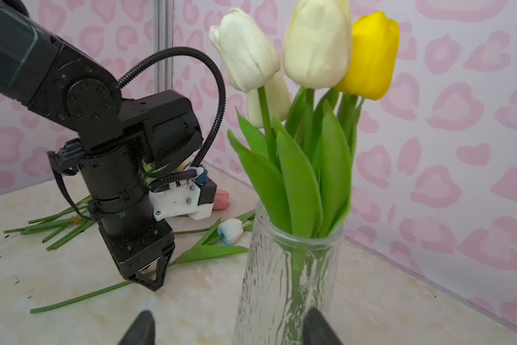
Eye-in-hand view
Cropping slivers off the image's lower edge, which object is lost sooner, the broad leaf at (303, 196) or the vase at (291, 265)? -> The vase
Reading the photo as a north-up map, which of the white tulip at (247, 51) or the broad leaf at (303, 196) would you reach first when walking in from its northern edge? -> The white tulip
